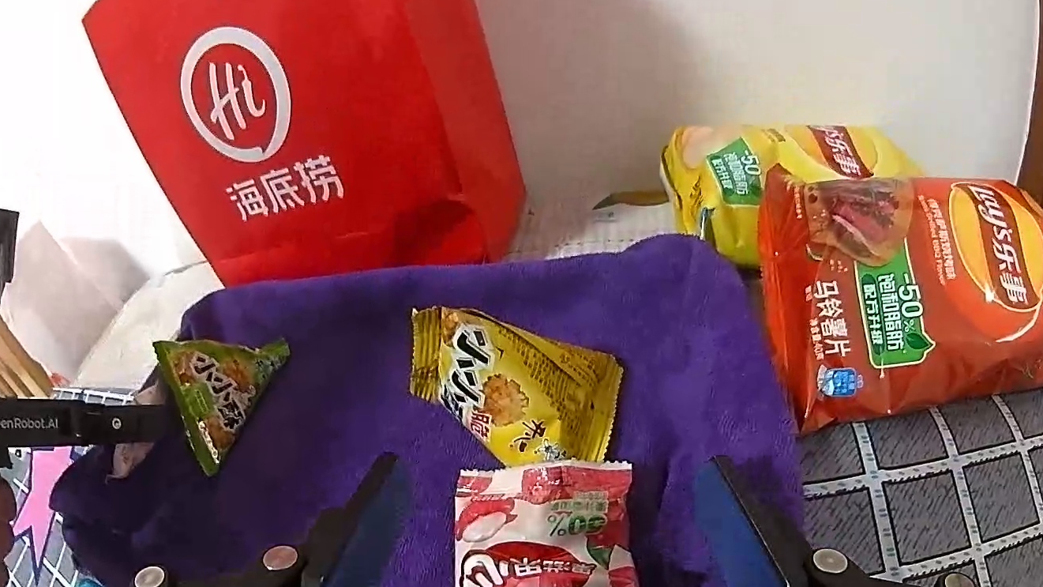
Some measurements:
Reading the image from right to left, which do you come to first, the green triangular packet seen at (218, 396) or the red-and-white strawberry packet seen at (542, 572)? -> The red-and-white strawberry packet.
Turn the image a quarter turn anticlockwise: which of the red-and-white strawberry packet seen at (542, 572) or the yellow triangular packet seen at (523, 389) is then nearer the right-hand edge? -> The red-and-white strawberry packet.
